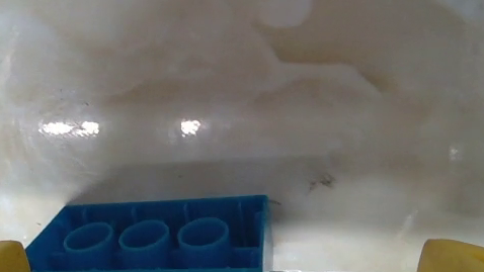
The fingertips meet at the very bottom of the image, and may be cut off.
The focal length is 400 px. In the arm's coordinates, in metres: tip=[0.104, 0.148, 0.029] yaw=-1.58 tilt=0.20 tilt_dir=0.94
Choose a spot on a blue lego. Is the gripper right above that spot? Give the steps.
Blue lego: at (154, 269)
Where the gripper would land: (223, 259)
Gap right in the image ~ -0.018 m
Gap up in the image ~ -0.006 m
Image right, in the arm's axes = (cos(yaw), sin(yaw)) = (cos(-1.58), sin(-1.58)) = (-0.009, -1.000)
Image up, in the arm's axes = (-sin(yaw), cos(yaw)) = (1.000, -0.009)
Move = gap right * image right + gap up * image up = -0.018 * (-0.009, -1.000) + (-0.006) * (1.000, -0.009) = (-0.006, 0.018) m
Goal = tip + move = (0.104, 0.148) + (-0.006, 0.018) = (0.098, 0.166) m
Distance to move = sqrt((-0.006)**2 + 0.018**2) = 0.019 m
Lined up (within 0.02 m)? 0.019 < 0.02, so yes
